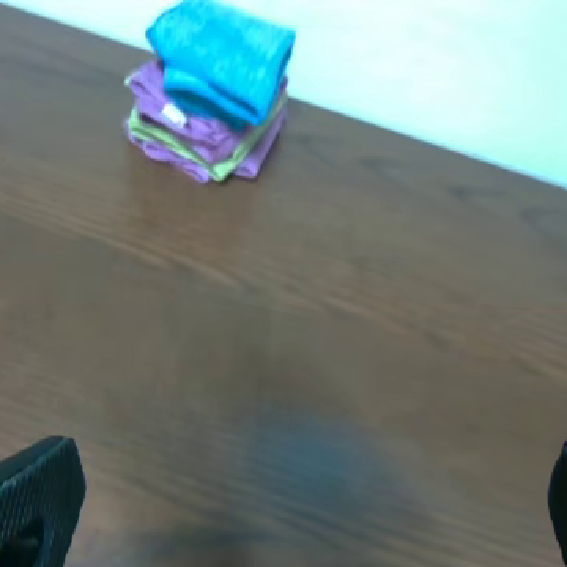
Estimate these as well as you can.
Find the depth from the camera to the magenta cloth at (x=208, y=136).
It's roughly 45.6 cm from the lens.
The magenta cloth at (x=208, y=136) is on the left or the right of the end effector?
Left, that's it.
